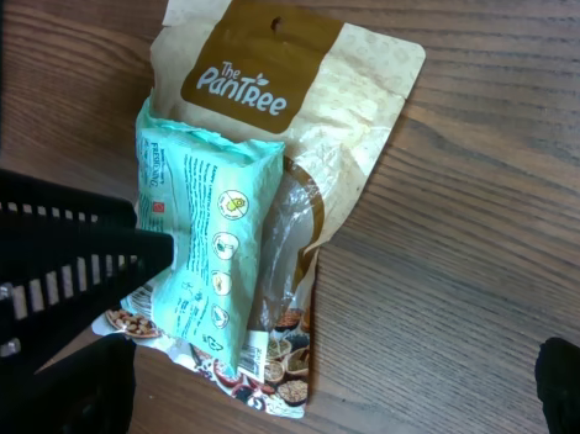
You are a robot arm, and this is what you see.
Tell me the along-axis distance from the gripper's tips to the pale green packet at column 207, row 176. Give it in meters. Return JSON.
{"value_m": 0.087}
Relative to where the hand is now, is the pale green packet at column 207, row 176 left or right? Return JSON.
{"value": "left"}
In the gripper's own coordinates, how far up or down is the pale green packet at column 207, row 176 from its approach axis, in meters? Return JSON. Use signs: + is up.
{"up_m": 0.014}
